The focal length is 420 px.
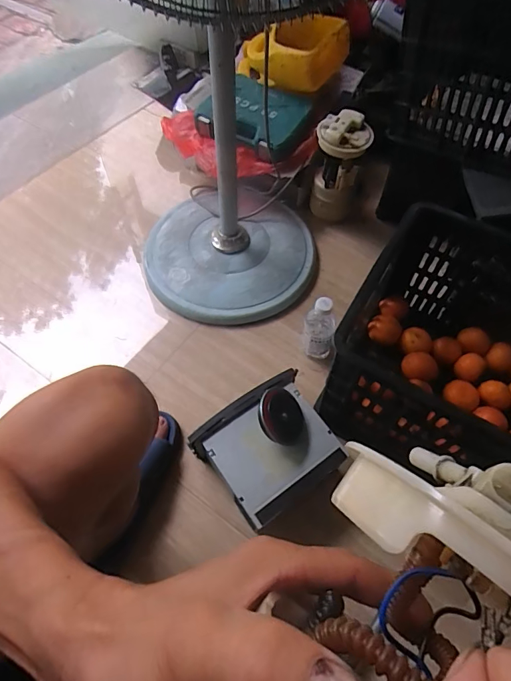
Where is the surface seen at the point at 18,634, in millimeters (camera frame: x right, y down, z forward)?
(-105, 130, 194)

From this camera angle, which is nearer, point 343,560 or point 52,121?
point 343,560

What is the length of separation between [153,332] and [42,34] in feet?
5.03

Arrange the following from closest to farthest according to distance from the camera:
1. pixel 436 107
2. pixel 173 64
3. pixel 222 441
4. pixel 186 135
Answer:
pixel 222 441 → pixel 436 107 → pixel 186 135 → pixel 173 64

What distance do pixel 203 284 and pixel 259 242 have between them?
0.16 meters

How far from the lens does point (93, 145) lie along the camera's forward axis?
113.2 centimetres

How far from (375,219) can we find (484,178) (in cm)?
30.2

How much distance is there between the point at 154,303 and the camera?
907 millimetres

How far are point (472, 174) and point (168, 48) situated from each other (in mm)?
866

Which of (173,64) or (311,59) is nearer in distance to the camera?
(311,59)

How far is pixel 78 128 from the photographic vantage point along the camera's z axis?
3.778 feet

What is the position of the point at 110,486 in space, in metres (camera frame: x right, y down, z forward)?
(-0.109, 0.109, 0.320)

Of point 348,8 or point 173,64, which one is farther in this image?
point 173,64

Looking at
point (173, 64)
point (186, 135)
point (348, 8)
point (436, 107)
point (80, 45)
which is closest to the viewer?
point (436, 107)

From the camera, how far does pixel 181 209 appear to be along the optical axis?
1021 millimetres

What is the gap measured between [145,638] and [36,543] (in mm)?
92

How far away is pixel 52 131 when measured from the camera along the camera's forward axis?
3.887 ft

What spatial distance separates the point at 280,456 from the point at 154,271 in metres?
0.50

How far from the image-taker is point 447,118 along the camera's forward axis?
2.459 feet

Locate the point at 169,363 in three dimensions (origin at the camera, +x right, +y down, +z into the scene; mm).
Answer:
(-176, 46, 857)

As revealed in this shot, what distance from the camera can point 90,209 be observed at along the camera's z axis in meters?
1.02

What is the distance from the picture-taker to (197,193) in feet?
3.59

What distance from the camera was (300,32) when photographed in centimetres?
87.1
